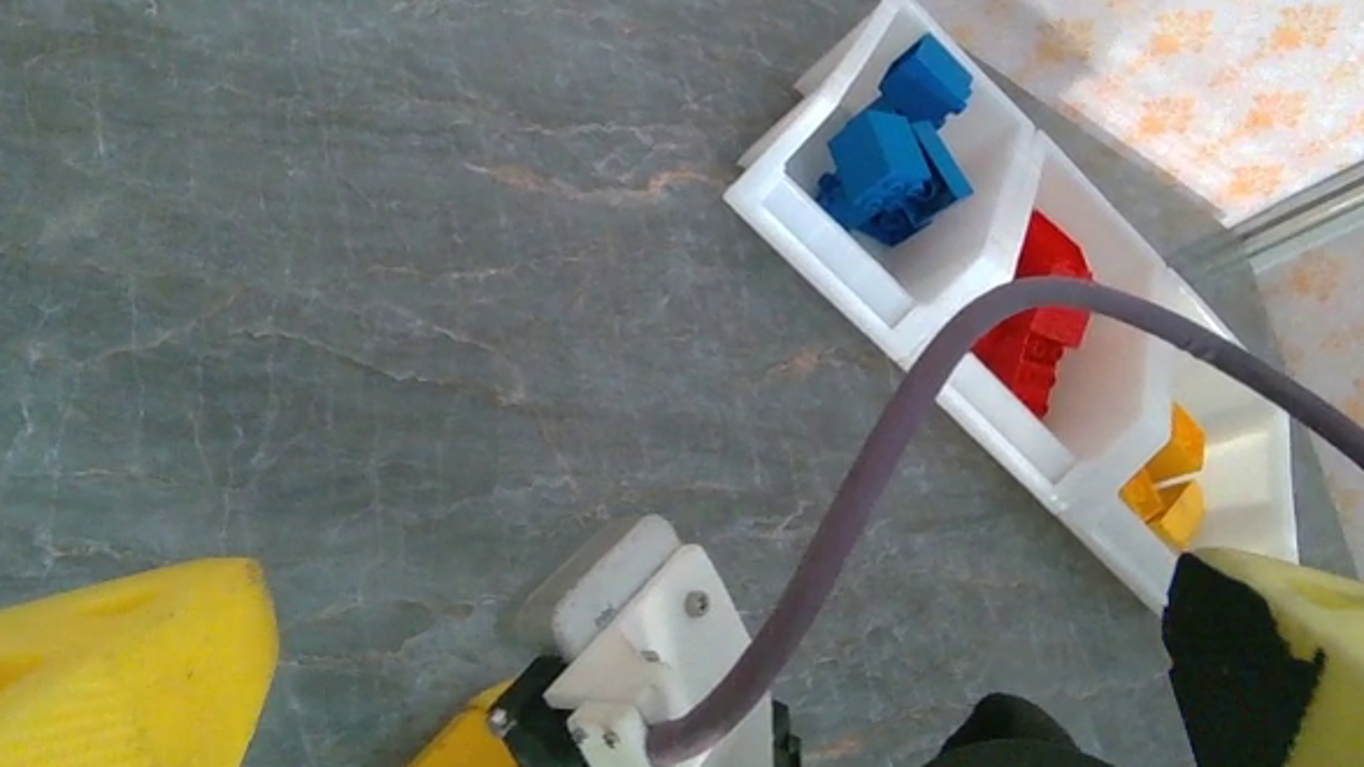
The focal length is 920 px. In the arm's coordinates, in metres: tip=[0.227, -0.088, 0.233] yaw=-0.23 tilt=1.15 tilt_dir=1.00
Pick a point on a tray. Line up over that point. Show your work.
Tray: at (770, 205)
Going straight down, the gripper lands at: (226, 762)
Offset right in the image: about 0.170 m
Offset up in the image: about 0.239 m
Image right, in the arm's axes = (cos(yaw), sin(yaw)) = (cos(-0.23), sin(-0.23)) = (0.974, -0.228)
Image up, in the arm's axes = (-sin(yaw), cos(yaw)) = (0.228, 0.974)
Move = offset right * image right + offset up * image up = 0.170 * (0.974, -0.228) + 0.239 * (0.228, 0.974) = (0.220, 0.194) m
Target = tip + move = (0.227, -0.088) + (0.220, 0.194) = (0.447, 0.106) m
Length of the move = sqrt(0.220^2 + 0.194^2) = 0.293 m
Lined up to begin with (within 0.02 m)? 0.293 >= 0.02, so no
